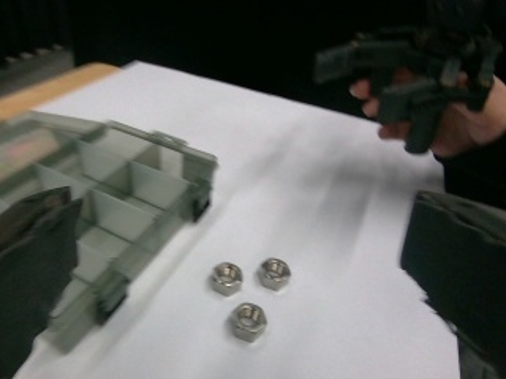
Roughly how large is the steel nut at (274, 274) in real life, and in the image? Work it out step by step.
Actual size ≈ 2.2 cm
Opposite edges: (260, 267), (287, 280)
Size in the image = √((287 - 260)² + (280 - 267)²) = 30 px
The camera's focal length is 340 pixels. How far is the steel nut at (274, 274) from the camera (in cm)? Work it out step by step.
Depth = focal length × actual size / size in the image = 340 × 2.2 / 30 = 24.9 cm
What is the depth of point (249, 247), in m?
0.29
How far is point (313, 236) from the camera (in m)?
0.31
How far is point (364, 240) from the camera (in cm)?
30.7
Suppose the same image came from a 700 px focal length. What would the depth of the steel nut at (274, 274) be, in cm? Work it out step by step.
Depth = focal length × actual size / size in the image = 700 × 2.2 / 30 = 51.3 cm
